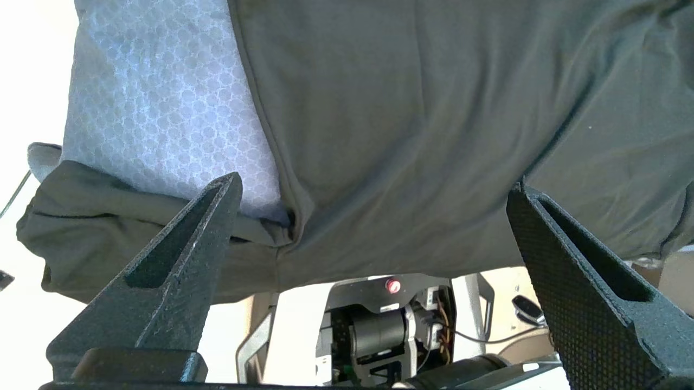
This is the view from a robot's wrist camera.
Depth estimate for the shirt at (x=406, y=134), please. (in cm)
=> 23.5 cm, roughly.
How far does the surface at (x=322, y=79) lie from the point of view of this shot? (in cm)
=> It's about 20.5 cm away.
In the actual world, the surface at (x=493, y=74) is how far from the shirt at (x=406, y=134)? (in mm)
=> Somewhere around 80 mm.
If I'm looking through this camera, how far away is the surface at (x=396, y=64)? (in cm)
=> I'd say 22.0 cm.
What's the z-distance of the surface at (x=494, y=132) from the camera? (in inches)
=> About 10.3 in.
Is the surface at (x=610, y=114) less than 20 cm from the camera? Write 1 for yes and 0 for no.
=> 0
